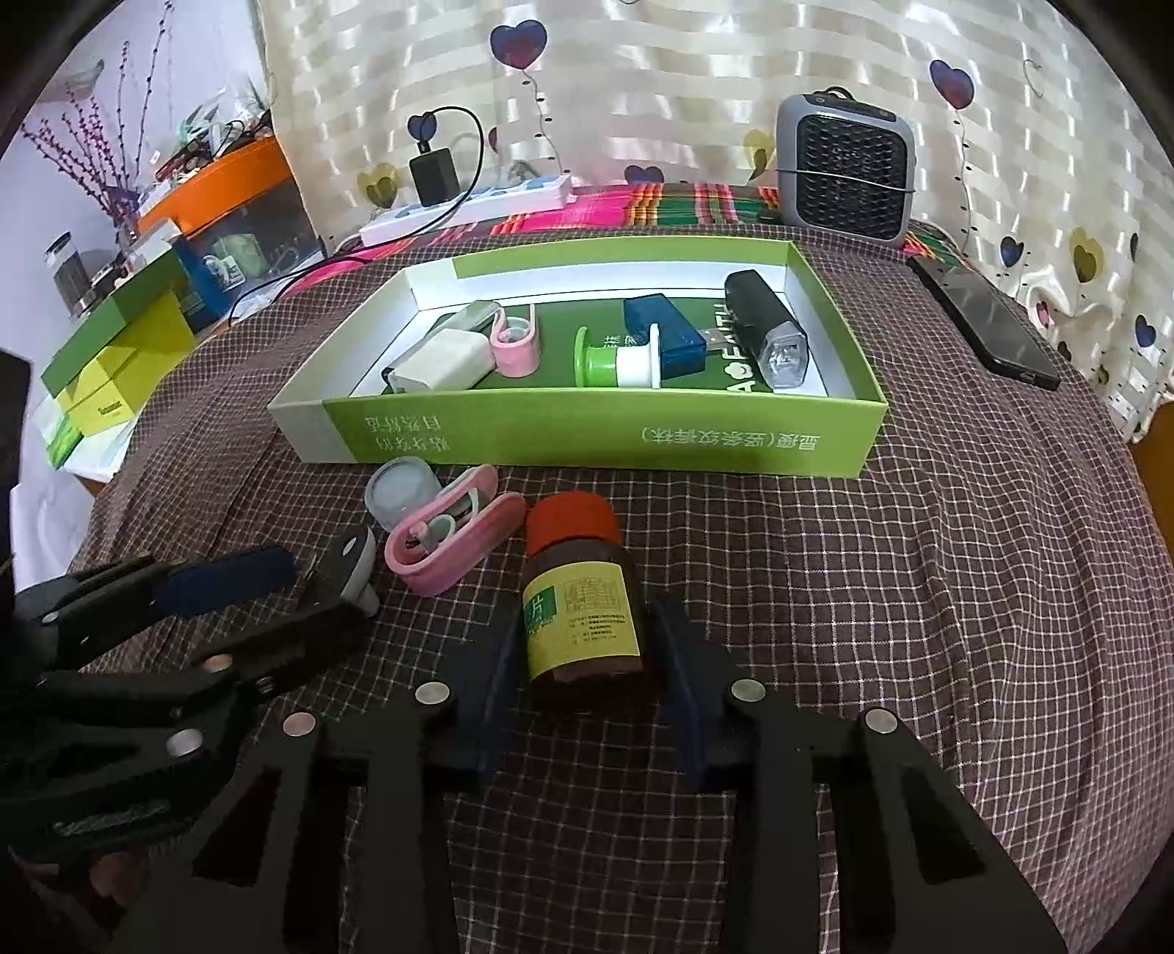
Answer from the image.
To get the pink clip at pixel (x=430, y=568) over to the blue block at pixel (x=682, y=346), would it have to go right or left in the image? Right.
Regarding the picture, is the blue block at pixel (x=682, y=346) down or up from the pink clip? Up.
Would the pink clip be too wide for fingers opened to 4 centimeters? Reply YES or NO. NO.
